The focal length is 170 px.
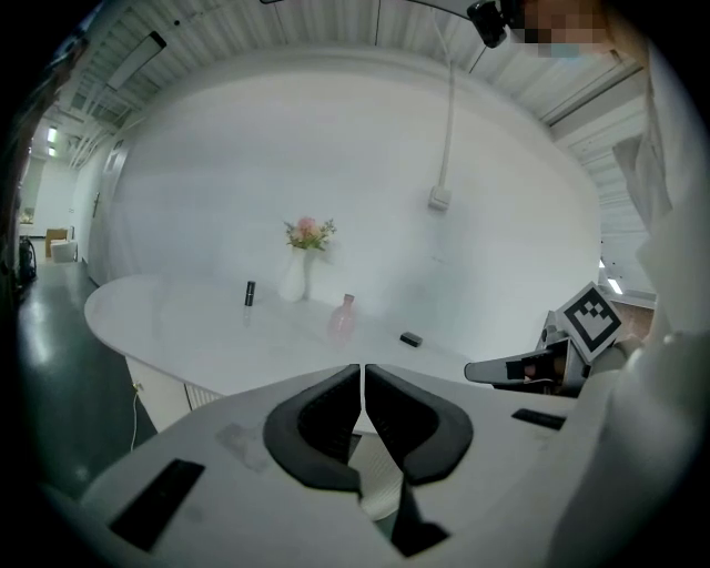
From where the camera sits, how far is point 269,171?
0.575m

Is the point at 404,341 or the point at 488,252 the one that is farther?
the point at 488,252

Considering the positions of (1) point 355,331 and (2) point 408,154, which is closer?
(1) point 355,331

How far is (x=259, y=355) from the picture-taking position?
231 mm

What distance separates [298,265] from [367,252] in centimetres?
24.9

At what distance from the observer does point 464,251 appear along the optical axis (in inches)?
23.17

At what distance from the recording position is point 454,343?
2.062 ft

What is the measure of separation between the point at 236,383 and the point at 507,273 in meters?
0.932

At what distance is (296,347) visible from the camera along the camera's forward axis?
0.293 metres

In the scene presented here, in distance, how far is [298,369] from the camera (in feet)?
0.764

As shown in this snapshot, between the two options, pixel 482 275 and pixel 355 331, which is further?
pixel 482 275

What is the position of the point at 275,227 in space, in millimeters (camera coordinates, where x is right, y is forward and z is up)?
(-314, 605, 220)

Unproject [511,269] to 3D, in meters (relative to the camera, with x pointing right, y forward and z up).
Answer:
(0.695, 0.585, 0.066)

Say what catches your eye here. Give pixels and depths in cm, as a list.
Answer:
- container (411, 340): 46.7 cm

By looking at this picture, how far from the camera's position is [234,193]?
587 mm

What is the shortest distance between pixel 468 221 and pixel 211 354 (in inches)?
33.16

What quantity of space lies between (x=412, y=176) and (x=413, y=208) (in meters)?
0.129

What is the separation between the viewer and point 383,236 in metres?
0.599
